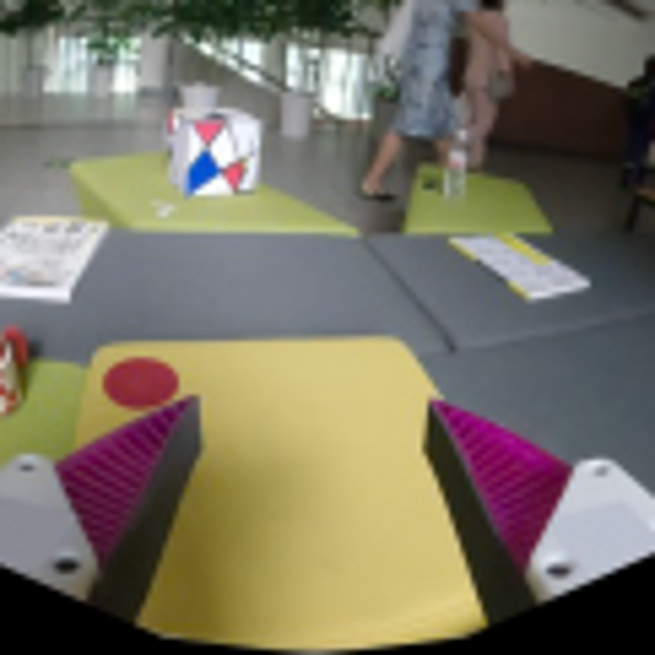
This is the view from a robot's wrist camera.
The depth of the flat red disc @ (138, 387) is 20 inches.
Between the booklet @ (522, 267) and the table @ (305, 435), the lens is nearest to the table.
Judging by eye, the spot at pixel (89, 289) is 30 inches from the camera.
Looking through the camera, the spot at pixel (273, 273) is about 36 inches away.
Measured point to point, the spot at pixel (89, 289) and the flat red disc @ (138, 387) are 13 inches apart.
